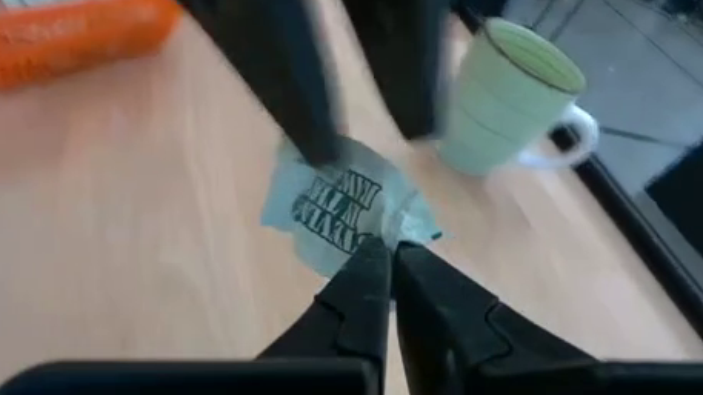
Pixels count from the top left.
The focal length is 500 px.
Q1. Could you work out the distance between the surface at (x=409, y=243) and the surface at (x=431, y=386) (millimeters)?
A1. ~33 millimeters

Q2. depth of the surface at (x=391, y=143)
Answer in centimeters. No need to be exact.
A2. ~39 centimeters

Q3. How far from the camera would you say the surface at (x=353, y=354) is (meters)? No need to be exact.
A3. ~0.06 meters

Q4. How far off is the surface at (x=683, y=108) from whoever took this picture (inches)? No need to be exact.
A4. ~145 inches

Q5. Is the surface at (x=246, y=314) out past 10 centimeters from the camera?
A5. yes

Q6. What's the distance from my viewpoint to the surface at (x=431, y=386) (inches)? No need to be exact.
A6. ~3 inches

